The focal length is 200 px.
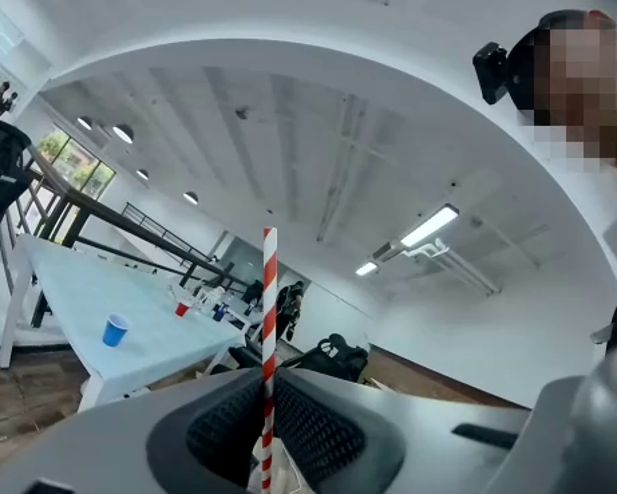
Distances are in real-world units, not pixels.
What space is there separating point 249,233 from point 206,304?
5.249m

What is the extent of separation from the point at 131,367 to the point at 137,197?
825.0 centimetres

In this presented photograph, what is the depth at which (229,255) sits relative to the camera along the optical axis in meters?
6.091

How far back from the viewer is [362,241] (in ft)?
17.815

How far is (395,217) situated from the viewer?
154.23 inches

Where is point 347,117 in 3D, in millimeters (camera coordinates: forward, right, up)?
(2606, 576, 1775)

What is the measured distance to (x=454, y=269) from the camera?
117.25 inches

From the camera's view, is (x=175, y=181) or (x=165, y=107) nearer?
(x=165, y=107)

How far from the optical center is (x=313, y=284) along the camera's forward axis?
6255mm

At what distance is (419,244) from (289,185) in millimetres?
3160

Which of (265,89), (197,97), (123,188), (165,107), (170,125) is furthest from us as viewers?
(123,188)

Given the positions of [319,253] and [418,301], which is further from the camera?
[319,253]

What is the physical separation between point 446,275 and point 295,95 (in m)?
4.208

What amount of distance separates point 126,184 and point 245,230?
5051mm

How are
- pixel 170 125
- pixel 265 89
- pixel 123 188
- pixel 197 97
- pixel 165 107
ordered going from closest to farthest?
pixel 265 89, pixel 197 97, pixel 165 107, pixel 170 125, pixel 123 188

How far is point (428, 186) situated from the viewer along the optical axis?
2876 millimetres

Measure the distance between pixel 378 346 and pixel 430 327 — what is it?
6.105ft

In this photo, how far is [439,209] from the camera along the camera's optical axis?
233.0cm

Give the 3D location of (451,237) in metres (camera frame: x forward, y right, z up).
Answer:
(2.962, 2.244, 0.184)

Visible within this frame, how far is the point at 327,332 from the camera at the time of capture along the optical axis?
5930 millimetres

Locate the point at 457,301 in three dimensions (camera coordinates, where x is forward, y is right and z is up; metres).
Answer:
(3.576, 2.956, -0.990)

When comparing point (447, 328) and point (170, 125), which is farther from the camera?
point (170, 125)

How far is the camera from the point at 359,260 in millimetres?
6546
